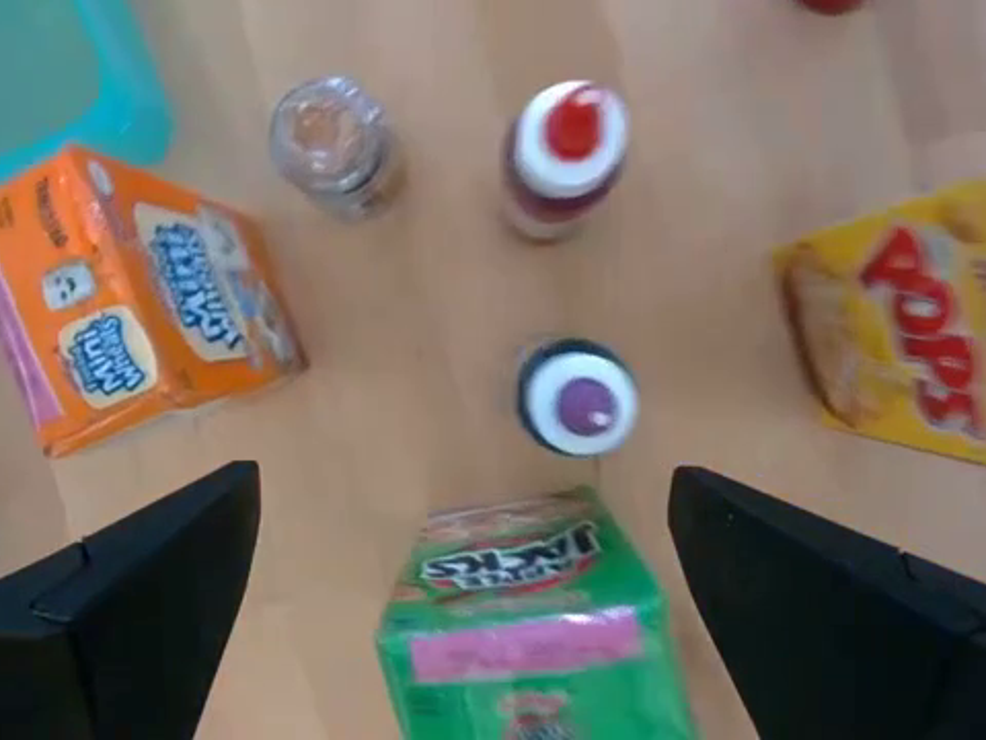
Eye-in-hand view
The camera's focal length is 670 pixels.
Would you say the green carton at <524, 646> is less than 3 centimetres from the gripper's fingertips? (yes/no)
No
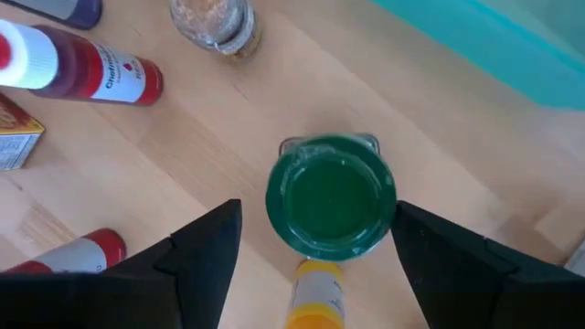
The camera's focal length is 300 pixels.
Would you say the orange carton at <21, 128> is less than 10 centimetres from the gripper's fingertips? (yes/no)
No
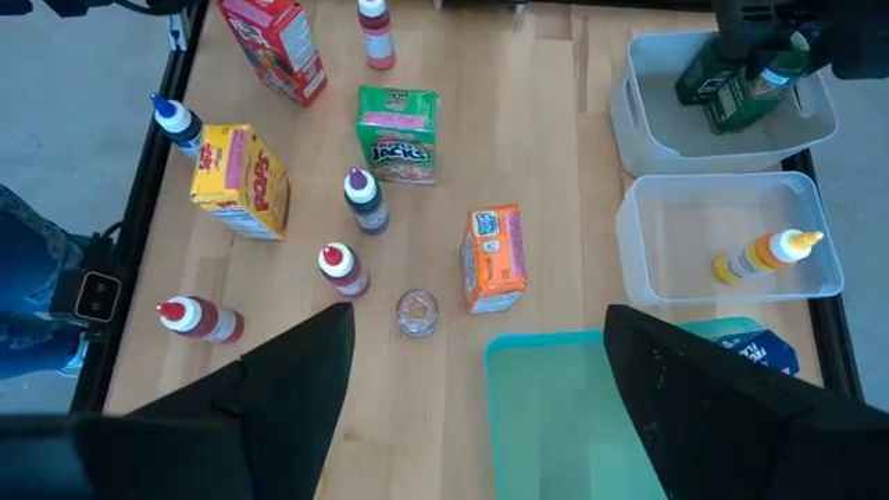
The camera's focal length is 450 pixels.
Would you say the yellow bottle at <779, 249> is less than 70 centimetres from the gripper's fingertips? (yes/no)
Yes
